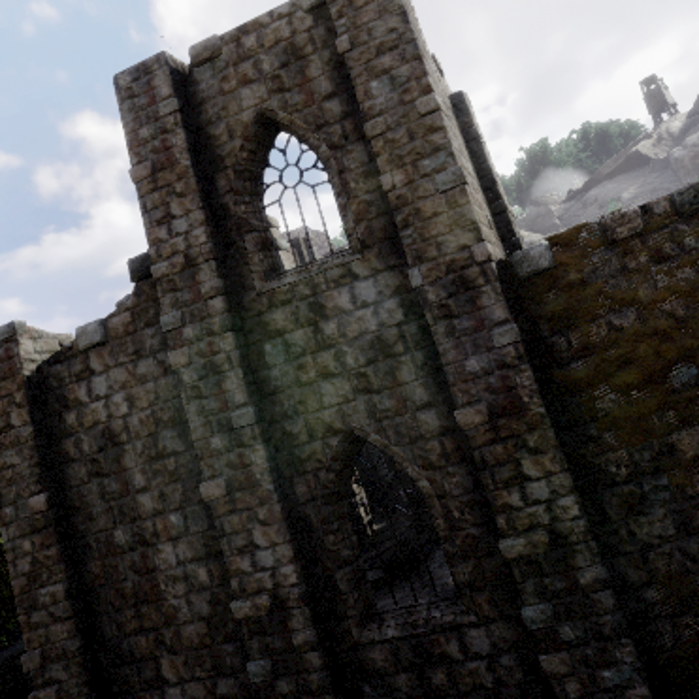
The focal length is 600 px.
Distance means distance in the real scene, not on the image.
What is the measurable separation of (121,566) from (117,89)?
907 cm

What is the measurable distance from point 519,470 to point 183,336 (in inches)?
245

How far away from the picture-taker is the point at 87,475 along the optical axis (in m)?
12.7

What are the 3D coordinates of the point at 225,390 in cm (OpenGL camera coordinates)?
(-210, -64, -1100)

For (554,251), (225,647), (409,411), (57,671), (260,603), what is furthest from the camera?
(57,671)

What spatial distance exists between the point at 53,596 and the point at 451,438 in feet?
26.5

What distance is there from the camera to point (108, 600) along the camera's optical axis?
41.4 feet

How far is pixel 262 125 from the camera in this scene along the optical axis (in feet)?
36.3

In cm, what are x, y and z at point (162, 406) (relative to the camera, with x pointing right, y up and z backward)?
(-339, -95, -1192)

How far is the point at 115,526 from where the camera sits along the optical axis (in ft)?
40.9

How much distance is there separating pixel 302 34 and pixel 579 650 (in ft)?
36.1

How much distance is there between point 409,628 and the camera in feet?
33.8

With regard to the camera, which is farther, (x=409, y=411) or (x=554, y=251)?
(x=409, y=411)

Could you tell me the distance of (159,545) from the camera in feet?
39.7

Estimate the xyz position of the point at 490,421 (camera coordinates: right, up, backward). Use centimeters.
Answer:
(219, -106, -930)

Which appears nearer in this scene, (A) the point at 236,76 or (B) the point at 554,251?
(B) the point at 554,251

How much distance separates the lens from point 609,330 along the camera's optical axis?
8.88 m

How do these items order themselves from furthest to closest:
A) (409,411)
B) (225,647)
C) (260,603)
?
1. (225,647)
2. (260,603)
3. (409,411)

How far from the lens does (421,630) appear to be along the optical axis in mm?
10201

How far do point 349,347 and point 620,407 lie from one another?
14.6 ft

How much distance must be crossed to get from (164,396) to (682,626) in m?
9.24

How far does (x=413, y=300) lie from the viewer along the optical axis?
32.8 feet

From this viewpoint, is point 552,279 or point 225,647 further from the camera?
point 225,647
